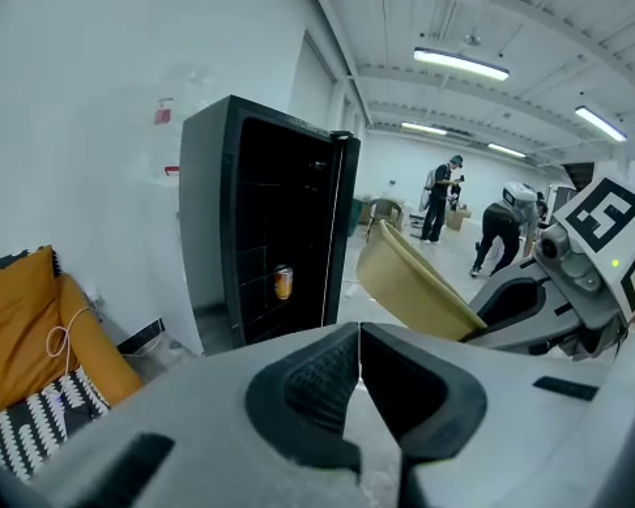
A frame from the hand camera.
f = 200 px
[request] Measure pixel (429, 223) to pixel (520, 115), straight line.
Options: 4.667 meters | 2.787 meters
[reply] 2.787 meters
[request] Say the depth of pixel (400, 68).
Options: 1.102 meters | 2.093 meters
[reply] 2.093 meters
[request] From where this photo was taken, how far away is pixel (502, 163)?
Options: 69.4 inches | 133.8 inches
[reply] 133.8 inches
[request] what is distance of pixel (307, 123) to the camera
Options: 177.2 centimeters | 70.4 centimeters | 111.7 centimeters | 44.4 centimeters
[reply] 44.4 centimeters
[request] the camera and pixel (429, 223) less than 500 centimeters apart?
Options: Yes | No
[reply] Yes
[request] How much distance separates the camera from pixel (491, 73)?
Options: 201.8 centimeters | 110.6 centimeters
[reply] 110.6 centimeters
